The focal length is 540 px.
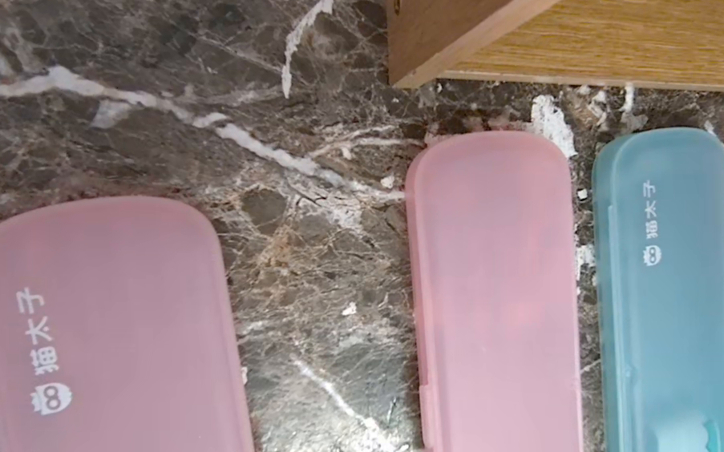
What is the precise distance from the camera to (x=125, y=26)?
21.0cm

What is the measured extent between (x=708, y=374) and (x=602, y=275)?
0.080 metres

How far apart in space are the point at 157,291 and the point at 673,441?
0.812ft

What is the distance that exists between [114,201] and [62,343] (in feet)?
0.148

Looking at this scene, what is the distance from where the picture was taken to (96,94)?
0.209m

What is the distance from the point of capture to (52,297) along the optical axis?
189 millimetres

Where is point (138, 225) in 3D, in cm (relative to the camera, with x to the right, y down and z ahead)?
(-7.2, 0.0, 19.6)

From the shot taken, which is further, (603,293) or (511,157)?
(603,293)

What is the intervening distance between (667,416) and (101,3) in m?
0.296

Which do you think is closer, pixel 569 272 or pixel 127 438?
pixel 127 438

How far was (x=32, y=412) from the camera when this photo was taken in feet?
0.618

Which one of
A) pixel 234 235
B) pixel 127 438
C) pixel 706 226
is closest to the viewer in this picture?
pixel 127 438

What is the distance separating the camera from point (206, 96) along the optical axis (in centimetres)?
21.6

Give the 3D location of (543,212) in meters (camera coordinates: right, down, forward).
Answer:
(0.081, -0.005, 0.228)

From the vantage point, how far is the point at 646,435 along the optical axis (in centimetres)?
24.8

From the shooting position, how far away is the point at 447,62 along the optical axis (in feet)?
0.599

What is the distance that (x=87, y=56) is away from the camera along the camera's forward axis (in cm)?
20.8

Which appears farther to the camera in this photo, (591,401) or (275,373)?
(591,401)

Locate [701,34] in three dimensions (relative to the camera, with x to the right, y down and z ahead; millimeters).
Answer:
(164, -87, 238)

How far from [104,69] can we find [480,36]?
135 millimetres

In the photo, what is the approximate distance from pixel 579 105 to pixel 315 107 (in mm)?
127

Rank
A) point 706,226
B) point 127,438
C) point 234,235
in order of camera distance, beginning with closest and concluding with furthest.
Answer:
1. point 127,438
2. point 234,235
3. point 706,226

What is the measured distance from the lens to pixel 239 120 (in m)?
0.218
